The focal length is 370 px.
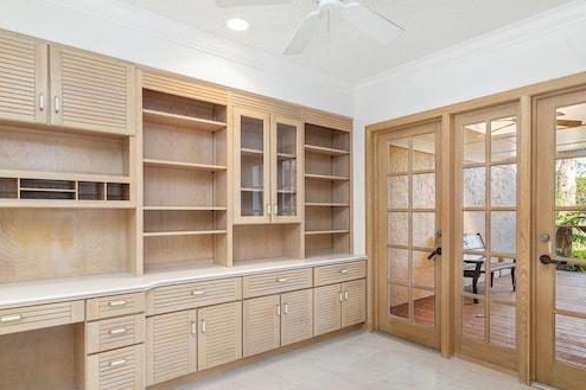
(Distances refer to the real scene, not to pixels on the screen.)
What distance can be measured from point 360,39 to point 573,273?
236 centimetres

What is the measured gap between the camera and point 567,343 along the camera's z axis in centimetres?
251

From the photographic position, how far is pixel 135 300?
237 centimetres

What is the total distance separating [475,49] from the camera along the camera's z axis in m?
3.04

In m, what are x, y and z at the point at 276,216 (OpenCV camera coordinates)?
(-0.15, 0.20, 3.38)

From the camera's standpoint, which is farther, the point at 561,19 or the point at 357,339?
the point at 357,339

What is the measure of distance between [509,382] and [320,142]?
282cm

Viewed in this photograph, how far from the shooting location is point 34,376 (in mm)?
2449

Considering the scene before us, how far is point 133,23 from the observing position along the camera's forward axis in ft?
8.79

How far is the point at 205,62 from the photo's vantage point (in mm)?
3028

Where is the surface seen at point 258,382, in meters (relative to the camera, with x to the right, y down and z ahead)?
(-0.26, 1.42, 2.72)

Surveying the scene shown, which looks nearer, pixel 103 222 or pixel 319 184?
pixel 103 222

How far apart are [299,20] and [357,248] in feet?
7.58

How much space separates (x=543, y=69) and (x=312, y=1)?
5.95ft

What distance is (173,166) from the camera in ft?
9.96

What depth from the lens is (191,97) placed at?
2975 mm

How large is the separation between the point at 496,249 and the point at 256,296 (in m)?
2.00

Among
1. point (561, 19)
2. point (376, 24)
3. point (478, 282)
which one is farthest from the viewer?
point (478, 282)

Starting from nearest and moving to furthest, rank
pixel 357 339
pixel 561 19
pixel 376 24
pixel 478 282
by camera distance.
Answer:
1. pixel 376 24
2. pixel 561 19
3. pixel 478 282
4. pixel 357 339

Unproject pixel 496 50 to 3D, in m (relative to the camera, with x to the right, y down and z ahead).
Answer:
(1.60, -1.13, 2.93)

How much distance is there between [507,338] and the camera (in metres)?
2.82

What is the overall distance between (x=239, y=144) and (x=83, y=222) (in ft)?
4.33

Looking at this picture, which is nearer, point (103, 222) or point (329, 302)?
point (103, 222)
